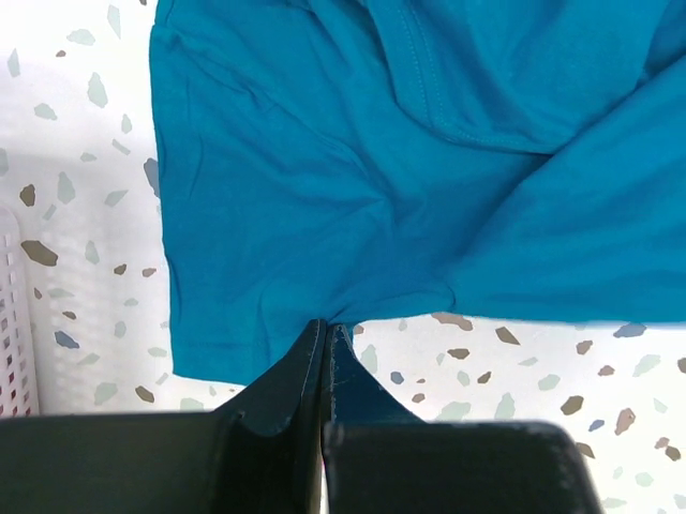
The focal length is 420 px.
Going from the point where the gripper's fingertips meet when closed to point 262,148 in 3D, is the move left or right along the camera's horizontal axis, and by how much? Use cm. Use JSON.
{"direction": "left", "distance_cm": 3.8}

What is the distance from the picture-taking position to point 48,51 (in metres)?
0.21

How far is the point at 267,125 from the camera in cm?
21.6

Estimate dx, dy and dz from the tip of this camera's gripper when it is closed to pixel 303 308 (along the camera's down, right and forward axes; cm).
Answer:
(0.2, -1.7, 8.1)

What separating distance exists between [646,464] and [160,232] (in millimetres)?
354

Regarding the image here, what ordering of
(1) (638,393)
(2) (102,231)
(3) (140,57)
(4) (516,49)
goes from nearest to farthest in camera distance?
(4) (516,49)
(3) (140,57)
(2) (102,231)
(1) (638,393)

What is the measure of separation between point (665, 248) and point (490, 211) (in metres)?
0.10

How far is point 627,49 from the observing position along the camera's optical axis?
18.7cm

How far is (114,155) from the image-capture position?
0.23 metres

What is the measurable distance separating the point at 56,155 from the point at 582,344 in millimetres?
328

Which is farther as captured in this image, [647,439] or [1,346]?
[647,439]

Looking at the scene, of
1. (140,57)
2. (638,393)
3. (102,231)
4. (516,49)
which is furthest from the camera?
(638,393)

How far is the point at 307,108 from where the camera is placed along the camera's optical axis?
0.21 meters

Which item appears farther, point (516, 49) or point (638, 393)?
point (638, 393)

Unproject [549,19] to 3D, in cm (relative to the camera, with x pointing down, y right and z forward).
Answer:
(-10.6, 8.8, 18.2)

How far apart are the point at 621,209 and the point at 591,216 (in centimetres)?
1.5

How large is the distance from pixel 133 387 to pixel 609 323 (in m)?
0.30

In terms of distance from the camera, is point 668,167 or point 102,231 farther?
point 102,231

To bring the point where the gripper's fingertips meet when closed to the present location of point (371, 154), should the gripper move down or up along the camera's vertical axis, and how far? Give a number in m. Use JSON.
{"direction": "up", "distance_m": 0.079}

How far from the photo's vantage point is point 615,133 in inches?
7.79

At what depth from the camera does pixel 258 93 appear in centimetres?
21.3

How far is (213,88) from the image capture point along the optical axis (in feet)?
0.70

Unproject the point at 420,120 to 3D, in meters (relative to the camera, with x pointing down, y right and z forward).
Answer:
(-0.070, 0.035, 0.208)

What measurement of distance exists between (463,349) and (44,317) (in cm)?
25.7

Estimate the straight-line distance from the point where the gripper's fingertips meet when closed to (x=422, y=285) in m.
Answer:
0.09

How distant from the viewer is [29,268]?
0.795 feet

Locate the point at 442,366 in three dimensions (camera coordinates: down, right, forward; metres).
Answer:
(0.067, 0.058, 0.263)
